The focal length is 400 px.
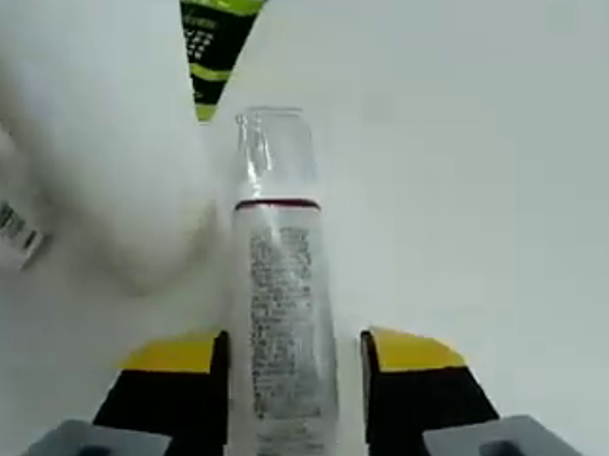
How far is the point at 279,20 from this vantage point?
0.669ft

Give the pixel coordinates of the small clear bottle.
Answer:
[279, 308]

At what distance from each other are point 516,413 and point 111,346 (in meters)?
0.148

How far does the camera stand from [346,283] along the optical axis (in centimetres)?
14.6

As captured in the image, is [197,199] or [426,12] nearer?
[197,199]

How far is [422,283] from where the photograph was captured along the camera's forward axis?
147 mm

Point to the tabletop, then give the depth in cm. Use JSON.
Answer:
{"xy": [588, 136], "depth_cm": 19.0}

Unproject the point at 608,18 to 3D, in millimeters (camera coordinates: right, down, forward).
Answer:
(294, -182, 264)

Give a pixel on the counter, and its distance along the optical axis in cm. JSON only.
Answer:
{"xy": [550, 77], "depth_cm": 20.8}

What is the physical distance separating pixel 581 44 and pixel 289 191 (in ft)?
0.883

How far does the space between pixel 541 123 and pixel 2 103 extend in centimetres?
23.2

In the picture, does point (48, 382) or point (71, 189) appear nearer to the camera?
point (71, 189)

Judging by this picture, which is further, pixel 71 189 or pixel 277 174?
pixel 277 174

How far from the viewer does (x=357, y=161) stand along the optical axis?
16.8cm

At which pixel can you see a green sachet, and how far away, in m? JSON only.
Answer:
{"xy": [210, 12], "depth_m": 0.197}

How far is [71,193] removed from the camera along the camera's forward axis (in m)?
0.083

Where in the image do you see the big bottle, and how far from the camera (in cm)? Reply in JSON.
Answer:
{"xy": [63, 2], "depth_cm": 4.3}

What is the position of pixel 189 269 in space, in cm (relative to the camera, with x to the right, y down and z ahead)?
(-4.1, 1.6, 14.2)

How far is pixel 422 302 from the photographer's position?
144 millimetres

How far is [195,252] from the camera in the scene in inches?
5.66

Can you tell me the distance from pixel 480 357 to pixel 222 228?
10.9 centimetres

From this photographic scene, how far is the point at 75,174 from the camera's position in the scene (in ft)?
0.248
